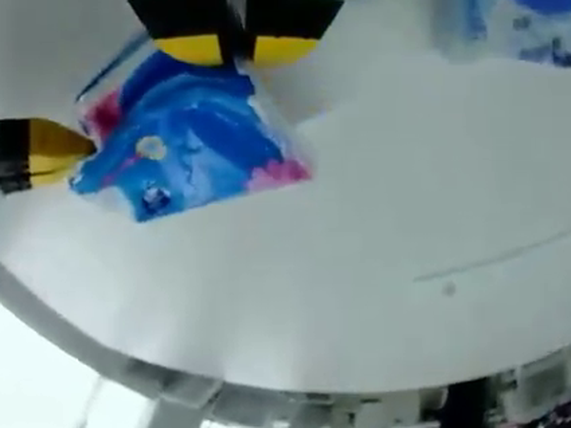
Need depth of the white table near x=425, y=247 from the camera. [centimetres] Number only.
22.9
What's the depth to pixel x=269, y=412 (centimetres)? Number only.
184.0
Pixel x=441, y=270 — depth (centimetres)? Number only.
24.8
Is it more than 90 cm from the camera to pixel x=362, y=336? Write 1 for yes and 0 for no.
0
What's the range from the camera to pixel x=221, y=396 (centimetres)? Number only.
189.0
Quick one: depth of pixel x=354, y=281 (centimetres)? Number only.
27.8
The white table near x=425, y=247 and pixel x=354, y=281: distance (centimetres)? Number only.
8.1
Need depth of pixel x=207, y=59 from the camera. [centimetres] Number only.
9.3
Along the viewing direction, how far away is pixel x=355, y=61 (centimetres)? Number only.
13.5
